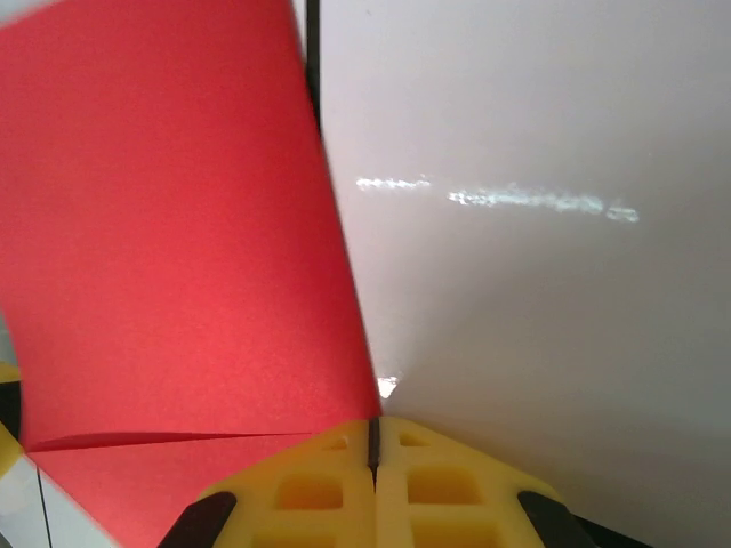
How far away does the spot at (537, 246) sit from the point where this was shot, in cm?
Roughly 7 cm.

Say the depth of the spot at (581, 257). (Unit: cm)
Roughly 7 cm.

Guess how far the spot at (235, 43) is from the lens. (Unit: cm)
Roughly 9 cm.

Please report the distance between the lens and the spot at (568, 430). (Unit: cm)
Roughly 7 cm.

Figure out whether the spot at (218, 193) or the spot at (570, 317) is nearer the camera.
The spot at (570, 317).

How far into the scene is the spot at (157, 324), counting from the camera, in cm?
Roughly 12 cm.

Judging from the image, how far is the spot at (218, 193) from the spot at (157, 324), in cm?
Roughly 4 cm.

